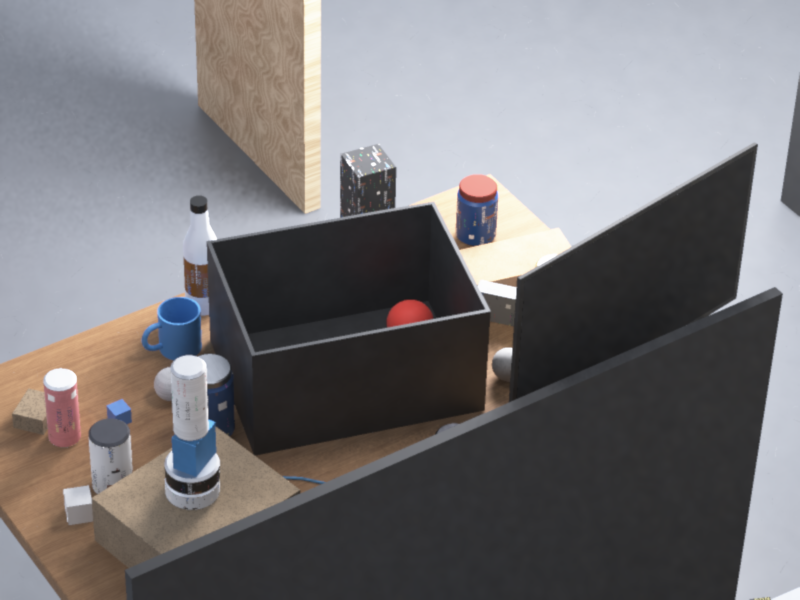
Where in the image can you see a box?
(194,452)

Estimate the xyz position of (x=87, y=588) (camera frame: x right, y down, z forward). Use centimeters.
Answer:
(-48.5, 44.7, 395.0)

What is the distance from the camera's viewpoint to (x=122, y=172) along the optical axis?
5887 millimetres

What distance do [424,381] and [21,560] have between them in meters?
1.141

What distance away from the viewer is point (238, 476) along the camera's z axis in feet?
13.158

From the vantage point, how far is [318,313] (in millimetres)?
4428

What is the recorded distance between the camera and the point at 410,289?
445.8 centimetres

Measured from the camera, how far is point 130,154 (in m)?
5.940

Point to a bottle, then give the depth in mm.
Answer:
(197, 253), 4359 mm

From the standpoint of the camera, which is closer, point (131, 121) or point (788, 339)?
point (788, 339)

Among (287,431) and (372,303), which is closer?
(287,431)

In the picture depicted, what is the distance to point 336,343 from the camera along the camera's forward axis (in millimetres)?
4079

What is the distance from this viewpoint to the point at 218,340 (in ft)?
14.168

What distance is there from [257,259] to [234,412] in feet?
0.903

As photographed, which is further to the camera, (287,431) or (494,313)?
(494,313)

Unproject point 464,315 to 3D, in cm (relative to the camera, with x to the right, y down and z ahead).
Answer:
(10.5, 2.5, 412.7)

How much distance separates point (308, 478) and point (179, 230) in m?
1.687

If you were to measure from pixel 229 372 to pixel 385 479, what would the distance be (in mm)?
452

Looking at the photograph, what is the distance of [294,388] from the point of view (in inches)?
161.97
